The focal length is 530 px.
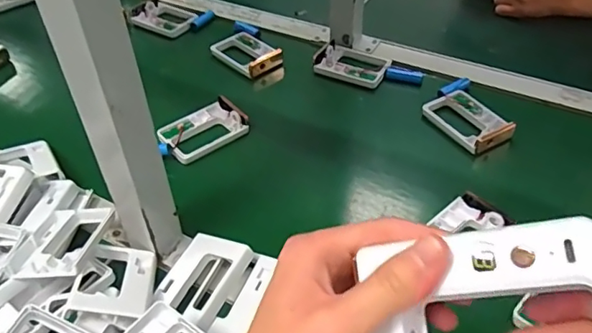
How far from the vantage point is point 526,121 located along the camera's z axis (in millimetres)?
671

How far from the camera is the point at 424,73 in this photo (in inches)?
29.35

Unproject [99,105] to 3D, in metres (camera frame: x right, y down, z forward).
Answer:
(-0.145, -0.045, 0.388)

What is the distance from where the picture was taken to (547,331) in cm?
22.0

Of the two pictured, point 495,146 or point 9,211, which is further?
point 495,146

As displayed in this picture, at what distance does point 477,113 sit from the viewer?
0.674 m

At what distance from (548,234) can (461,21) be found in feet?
2.532

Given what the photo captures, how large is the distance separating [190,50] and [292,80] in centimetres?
18.1

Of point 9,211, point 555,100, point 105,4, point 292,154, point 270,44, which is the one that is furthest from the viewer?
point 270,44

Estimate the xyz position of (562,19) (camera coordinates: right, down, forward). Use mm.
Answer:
(427, -236, 841)

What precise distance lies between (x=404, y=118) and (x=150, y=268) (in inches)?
14.95

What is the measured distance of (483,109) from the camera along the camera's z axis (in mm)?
678

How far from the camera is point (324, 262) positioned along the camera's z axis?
0.752 feet

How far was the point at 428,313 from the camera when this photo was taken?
234 mm

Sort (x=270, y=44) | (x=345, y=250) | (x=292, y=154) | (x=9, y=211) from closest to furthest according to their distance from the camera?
(x=345, y=250)
(x=9, y=211)
(x=292, y=154)
(x=270, y=44)

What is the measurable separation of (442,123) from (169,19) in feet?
1.656

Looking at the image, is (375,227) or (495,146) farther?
(495,146)

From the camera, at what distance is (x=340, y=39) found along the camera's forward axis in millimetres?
794

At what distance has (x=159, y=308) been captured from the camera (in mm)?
411

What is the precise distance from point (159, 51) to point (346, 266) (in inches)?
26.82

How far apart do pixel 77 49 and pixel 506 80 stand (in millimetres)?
578

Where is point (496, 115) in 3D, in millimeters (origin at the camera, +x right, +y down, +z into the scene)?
(255, -64, 669)

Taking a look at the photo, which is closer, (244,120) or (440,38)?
(244,120)
